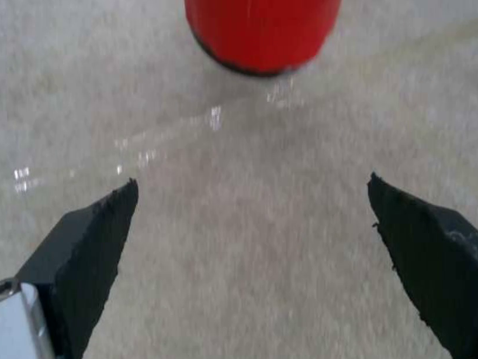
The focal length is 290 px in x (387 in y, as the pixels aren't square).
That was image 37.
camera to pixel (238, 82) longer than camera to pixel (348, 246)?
yes

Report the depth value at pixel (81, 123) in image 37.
Looks like 0.359 m.

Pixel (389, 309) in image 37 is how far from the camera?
0.288 m.

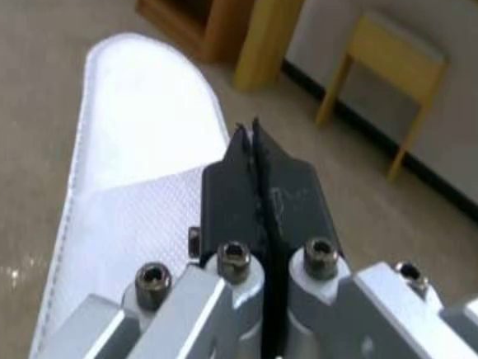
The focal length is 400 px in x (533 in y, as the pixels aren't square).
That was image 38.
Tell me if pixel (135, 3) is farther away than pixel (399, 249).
yes

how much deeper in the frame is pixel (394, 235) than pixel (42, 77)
0.199 m more distance.

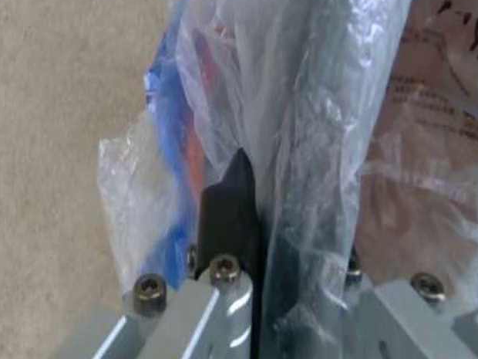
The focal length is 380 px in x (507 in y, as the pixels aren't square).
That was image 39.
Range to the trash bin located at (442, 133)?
Close to 0.213 m.

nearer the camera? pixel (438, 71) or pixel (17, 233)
Closer: pixel (438, 71)

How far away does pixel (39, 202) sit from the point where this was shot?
Around 0.387 m.

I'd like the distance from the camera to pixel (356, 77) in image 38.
Pixel (356, 77) in image 38 sits about 1.803 m away.

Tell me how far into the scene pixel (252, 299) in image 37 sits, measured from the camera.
Pixel (252, 299) in image 37 sits about 0.273 m away.

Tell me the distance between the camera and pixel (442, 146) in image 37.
It's 0.442 m away.

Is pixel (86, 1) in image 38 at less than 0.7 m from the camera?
no

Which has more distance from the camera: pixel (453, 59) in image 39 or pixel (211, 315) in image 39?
The farther one is pixel (453, 59) in image 39.

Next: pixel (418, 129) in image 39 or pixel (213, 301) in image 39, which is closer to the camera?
Pixel (213, 301) in image 39, by the look of it.

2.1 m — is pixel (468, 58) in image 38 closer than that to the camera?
yes

